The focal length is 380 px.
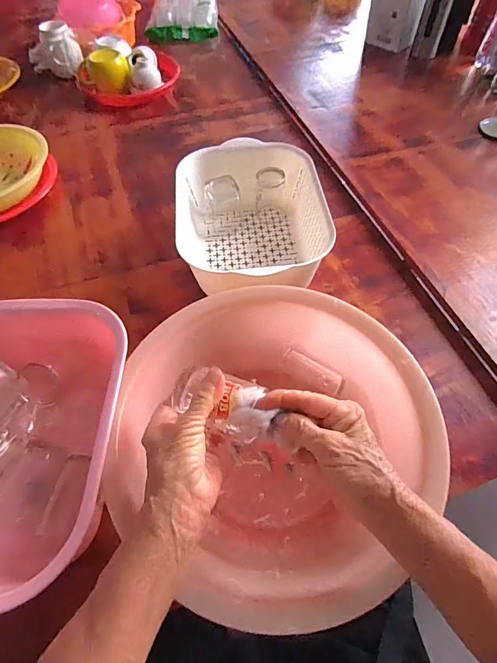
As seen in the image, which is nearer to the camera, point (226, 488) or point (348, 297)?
point (226, 488)

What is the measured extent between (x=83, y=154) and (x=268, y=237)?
477 mm

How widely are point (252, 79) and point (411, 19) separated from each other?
42.0 cm

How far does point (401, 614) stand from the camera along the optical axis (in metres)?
0.441

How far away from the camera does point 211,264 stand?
628mm

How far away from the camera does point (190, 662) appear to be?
16.24 inches

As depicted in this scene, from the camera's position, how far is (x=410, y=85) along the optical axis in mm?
987

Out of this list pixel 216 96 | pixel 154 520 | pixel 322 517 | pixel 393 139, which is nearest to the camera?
pixel 154 520

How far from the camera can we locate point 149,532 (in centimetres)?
26.5

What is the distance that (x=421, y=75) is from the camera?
100.5cm

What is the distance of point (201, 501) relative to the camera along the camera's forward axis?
288 mm

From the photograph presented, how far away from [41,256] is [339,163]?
1.917 ft

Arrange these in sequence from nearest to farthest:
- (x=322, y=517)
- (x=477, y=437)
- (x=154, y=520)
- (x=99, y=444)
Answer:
(x=154, y=520) < (x=99, y=444) < (x=322, y=517) < (x=477, y=437)

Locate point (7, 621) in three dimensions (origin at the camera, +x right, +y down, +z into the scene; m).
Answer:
(-0.254, 0.306, 0.395)

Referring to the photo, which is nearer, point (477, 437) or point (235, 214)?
point (477, 437)

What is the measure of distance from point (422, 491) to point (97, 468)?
0.986 feet

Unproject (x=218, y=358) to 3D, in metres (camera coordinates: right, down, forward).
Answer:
(-0.039, 0.035, 0.483)

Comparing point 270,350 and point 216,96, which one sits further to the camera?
point 216,96

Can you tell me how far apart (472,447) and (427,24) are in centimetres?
103.2

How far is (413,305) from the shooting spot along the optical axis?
22.20 inches

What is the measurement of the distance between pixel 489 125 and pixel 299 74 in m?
0.469

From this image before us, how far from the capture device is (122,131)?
2.825 feet

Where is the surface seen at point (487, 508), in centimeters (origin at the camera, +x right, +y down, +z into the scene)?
(88.8, 65.7, 139.3)
